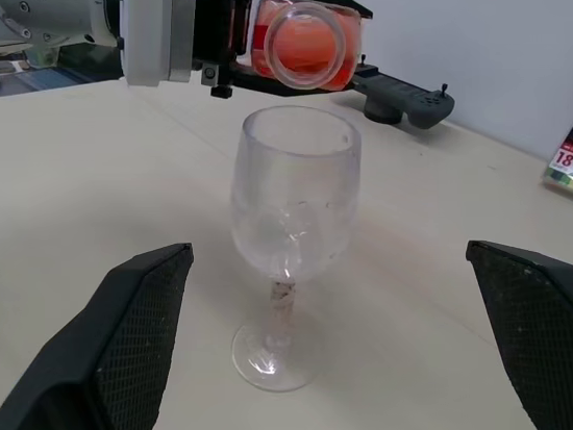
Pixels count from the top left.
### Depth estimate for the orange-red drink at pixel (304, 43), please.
20.2 centimeters

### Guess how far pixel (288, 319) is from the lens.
29.8 centimeters

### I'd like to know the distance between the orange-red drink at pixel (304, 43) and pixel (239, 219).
9.9 centimeters

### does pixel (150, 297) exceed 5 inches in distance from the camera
nope

